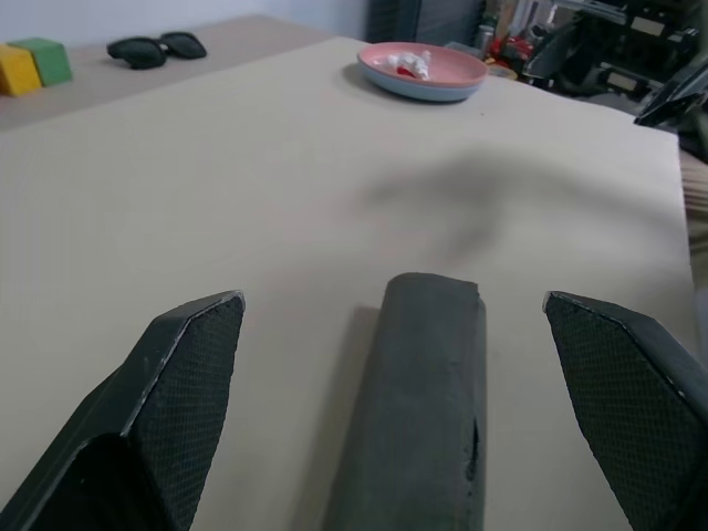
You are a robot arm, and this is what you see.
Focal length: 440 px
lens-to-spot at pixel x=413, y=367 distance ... 200 mm
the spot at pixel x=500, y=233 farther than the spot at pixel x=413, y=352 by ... 150 mm
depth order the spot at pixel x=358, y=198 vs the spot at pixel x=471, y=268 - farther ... the spot at pixel x=358, y=198
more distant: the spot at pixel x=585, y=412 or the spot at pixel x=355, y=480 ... the spot at pixel x=355, y=480
